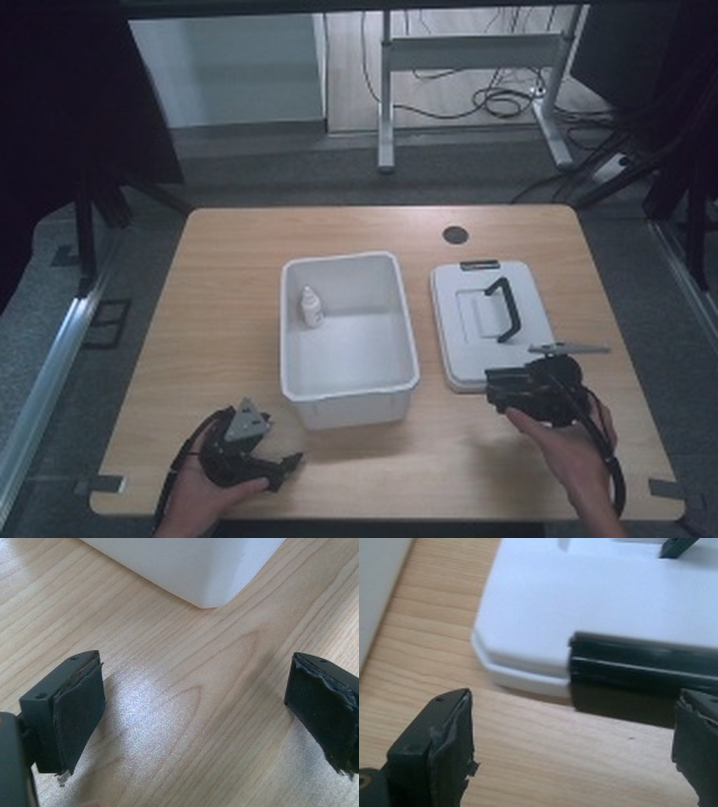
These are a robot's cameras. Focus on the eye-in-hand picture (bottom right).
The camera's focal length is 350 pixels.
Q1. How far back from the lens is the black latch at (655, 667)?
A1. 14.2cm.

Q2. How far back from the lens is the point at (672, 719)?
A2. 15.2cm.

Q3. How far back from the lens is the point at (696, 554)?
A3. 15.9cm.

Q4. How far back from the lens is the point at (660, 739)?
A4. 15.7cm.

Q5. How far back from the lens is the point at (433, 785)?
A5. 6.9cm.

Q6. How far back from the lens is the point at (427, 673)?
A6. 20.0cm.

